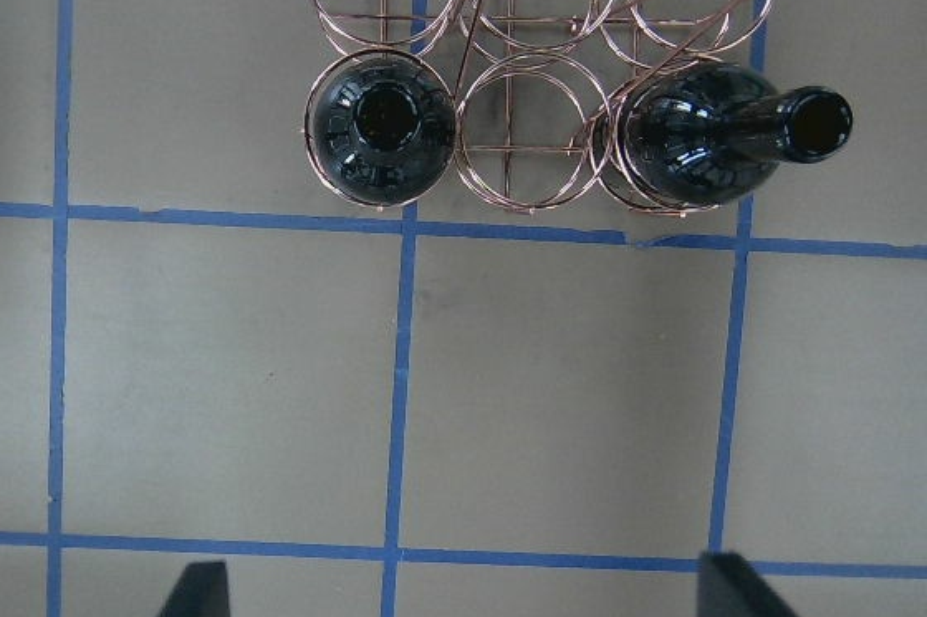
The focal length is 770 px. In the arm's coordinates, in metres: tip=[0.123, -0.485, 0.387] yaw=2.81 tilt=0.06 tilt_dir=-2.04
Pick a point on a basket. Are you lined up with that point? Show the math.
Basket: at (532, 62)
Going straight down, the gripper lands at: (415, 355)
Error right in the image ≈ 0.084 m
Error up in the image ≈ 0.204 m
Image right, in the arm's axes = (cos(yaw), sin(yaw)) = (cos(2.81), sin(2.81)) = (-0.946, 0.326)
Image up, in the arm's axes = (-sin(yaw), cos(yaw)) = (-0.326, -0.946)
Move = error right × image right + error up × image up = 0.084 × (-0.946, 0.326) + 0.204 × (-0.326, -0.946) = (-0.146, -0.166) m
Goal = tip + move = (0.123, -0.485) + (-0.146, -0.166) = (-0.023, -0.651) m
Distance to move = √((-0.146)² + (-0.166)²) = 0.221 m
Lined up (within 0.02 m)? 0.221 ≥ 0.02, so no
